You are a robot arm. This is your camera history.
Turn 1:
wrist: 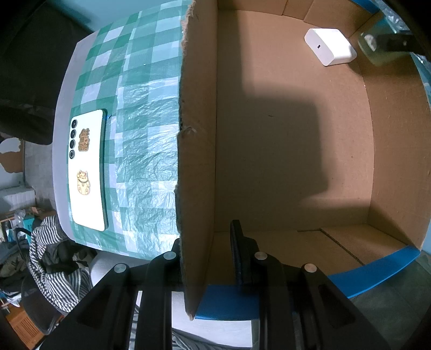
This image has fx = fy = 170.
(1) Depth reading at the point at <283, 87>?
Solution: Roughly 14.7 centimetres.
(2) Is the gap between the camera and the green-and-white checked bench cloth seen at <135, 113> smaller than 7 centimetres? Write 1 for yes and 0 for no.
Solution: 0
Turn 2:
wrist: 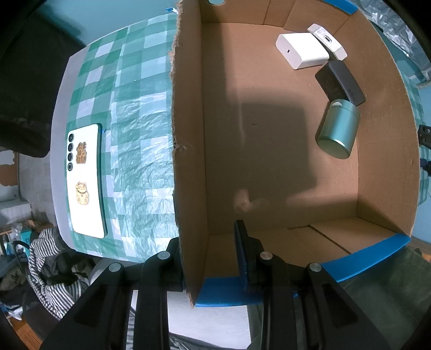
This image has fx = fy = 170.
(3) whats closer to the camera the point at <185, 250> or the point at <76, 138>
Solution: The point at <185, 250>.
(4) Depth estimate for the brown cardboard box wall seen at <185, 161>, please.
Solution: Roughly 8.4 centimetres.
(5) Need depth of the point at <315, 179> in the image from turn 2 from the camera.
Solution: Roughly 17.6 centimetres.
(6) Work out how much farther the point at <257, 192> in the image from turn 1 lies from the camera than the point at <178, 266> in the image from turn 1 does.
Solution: Roughly 8.6 centimetres.
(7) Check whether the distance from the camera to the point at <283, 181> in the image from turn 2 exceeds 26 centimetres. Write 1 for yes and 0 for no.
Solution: 0
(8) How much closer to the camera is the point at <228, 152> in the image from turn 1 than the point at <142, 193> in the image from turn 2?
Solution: 2.6 centimetres.
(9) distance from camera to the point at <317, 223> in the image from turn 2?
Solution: Roughly 17.7 centimetres.
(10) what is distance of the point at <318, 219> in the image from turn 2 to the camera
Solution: Roughly 17.9 centimetres.
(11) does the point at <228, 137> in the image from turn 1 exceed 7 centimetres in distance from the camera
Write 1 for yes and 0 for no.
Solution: 1
